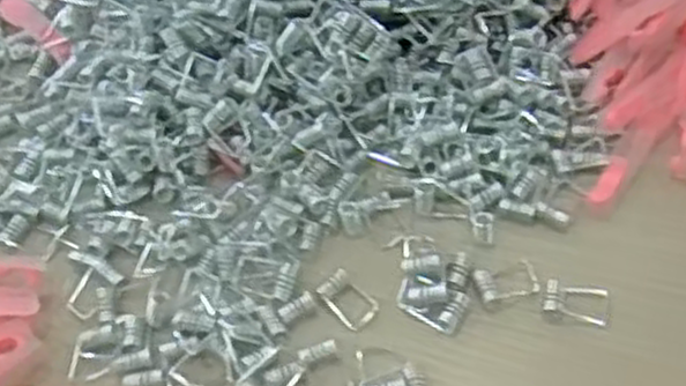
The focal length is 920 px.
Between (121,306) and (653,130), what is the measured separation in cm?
22.3

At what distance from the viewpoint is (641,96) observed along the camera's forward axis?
373 millimetres

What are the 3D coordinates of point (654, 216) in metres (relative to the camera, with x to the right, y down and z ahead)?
(0.121, 0.009, 0.354)

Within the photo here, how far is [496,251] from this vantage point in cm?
34.9

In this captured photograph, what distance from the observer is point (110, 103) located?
1.252ft

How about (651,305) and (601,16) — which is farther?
(601,16)

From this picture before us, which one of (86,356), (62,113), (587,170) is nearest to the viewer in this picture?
(86,356)

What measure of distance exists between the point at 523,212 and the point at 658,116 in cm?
7.5

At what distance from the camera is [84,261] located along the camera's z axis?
35.7cm

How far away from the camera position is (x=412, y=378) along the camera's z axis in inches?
12.35

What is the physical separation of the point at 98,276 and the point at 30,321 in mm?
29

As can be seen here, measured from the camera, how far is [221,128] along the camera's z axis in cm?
37.8

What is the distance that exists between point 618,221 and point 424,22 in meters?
0.119

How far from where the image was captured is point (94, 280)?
35.2cm

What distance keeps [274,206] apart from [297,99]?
48mm

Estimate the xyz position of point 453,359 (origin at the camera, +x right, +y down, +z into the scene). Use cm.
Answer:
(3.9, 5.9, 32.3)

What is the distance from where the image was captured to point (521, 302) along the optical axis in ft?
1.095

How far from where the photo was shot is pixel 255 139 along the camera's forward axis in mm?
376

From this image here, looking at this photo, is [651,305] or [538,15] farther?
[538,15]

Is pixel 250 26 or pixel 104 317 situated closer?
pixel 104 317

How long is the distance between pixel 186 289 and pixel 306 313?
0.148 feet

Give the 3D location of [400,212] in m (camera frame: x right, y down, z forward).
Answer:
(0.023, 0.008, 0.363)

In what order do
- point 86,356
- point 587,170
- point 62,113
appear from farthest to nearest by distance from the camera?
1. point 62,113
2. point 587,170
3. point 86,356
